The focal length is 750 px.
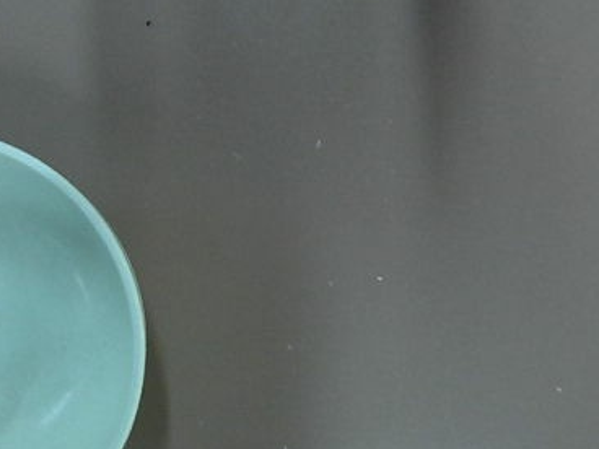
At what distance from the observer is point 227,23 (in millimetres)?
291

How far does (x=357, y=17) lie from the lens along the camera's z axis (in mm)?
290

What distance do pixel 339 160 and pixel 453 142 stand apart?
0.144 feet

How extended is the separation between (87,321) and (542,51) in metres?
0.20

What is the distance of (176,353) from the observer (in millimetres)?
293

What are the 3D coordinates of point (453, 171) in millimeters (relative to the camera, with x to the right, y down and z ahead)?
(59, -20, 290)

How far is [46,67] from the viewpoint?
0.29m

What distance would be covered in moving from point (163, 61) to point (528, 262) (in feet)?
0.53

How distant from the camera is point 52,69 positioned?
29.3cm

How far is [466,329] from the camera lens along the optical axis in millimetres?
291

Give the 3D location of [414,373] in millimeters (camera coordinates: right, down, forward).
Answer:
(44, 57, 291)

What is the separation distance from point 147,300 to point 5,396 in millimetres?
63

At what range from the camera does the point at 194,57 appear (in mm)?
292

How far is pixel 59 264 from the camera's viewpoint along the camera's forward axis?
0.930 ft

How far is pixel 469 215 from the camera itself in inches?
11.41

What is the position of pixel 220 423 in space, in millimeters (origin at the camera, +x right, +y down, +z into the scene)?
(-31, 78, 292)

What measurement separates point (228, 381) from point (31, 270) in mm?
87

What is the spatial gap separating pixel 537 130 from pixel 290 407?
0.467 ft
